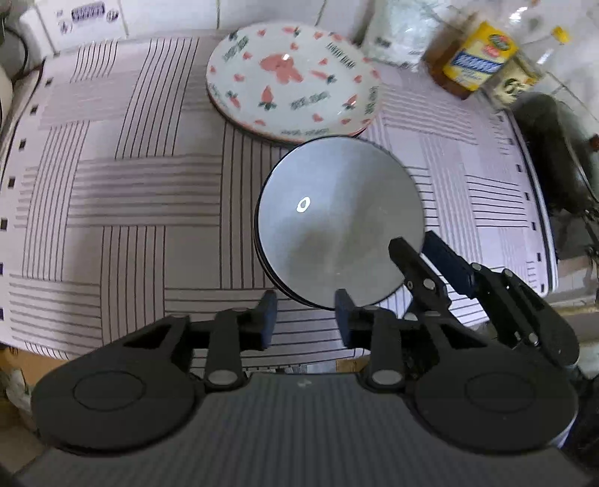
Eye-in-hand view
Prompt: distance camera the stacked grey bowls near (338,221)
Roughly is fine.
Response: Close to 7 inches.

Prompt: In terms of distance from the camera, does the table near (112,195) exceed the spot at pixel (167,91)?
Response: nope

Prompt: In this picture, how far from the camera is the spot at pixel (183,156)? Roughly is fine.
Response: Depth: 11 inches.

